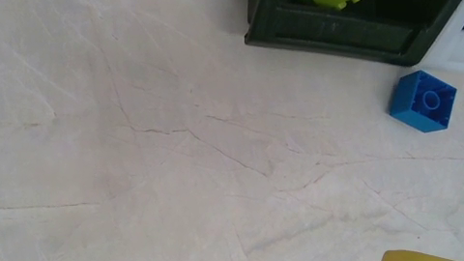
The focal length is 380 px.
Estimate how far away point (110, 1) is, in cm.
24.8
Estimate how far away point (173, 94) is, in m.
0.25
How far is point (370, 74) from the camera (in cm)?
27.6
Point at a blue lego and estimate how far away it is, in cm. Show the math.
Position in the image: (422, 102)
Opposite edges: (412, 125), (436, 79)
Size in the image = sqrt((436 - 412)^2 + (125 - 79)^2) = 52 px
True size ≈ 3.5 cm
Distance = focal length * true size / size in the image = 380 * 3.5 / 52 = 25.6 cm
